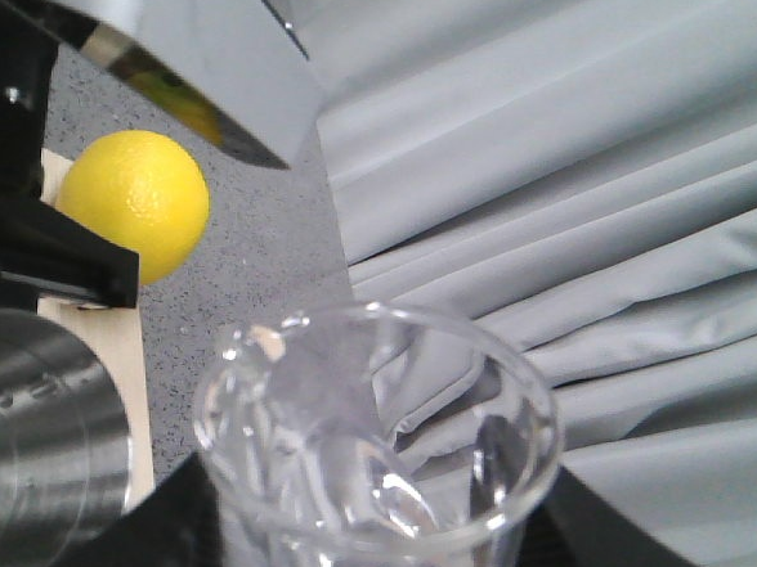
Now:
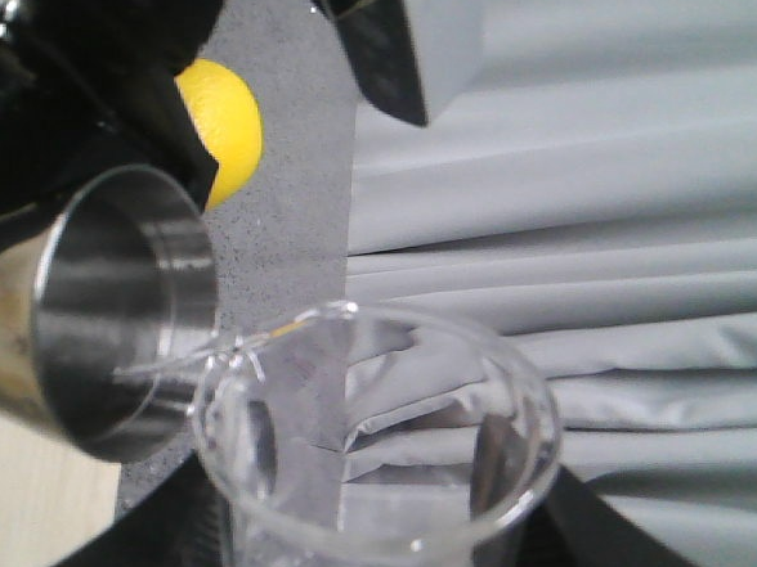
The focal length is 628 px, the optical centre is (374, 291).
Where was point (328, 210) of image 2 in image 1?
[315, 228]
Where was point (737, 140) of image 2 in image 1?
[695, 42]
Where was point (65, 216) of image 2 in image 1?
moved
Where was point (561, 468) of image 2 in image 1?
on the gripper
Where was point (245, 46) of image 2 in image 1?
hidden
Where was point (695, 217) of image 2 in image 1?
[677, 130]
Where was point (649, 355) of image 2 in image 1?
[665, 280]
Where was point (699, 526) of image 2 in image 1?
out of view
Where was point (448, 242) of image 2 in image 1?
[441, 224]
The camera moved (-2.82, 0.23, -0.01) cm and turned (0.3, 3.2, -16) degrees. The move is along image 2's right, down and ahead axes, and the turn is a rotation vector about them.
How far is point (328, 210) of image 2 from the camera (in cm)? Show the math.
In image 1: (315, 228)
Lens distortion: small
Corrected for the turn = (315, 228) rotated by (-0.3, -3.2, 16) degrees = (299, 212)
Shift in x = 299 - 328 = -29 px
Pixels from centre = 299 - 374 = -75 px
Depth = (focal length × move right - pixels from centre × move ahead) / shift = (628 × (-2.82) - (-75) × (-0.01)) / (-29) = (-1770.96 - 0.75) / (-29) = -1771.71 / (-29) = 61.1 cm
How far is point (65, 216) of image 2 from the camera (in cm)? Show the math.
In image 1: it moved, so can't triangulate
Depth ≈ 9.0 cm
